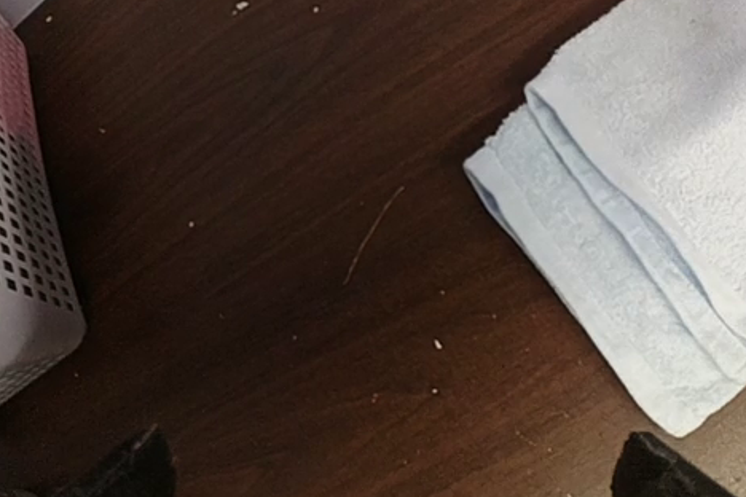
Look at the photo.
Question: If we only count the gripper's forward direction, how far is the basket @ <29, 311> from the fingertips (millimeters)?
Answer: Approximately 120 millimeters

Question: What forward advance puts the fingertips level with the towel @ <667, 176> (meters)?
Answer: Approximately 0.141 meters

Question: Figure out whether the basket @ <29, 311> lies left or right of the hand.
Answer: Left

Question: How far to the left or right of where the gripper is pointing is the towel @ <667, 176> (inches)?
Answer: Right: 4.8 inches

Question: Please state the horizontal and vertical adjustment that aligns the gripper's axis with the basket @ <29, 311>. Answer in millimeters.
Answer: Left: 188 millimeters and down: 64 millimeters

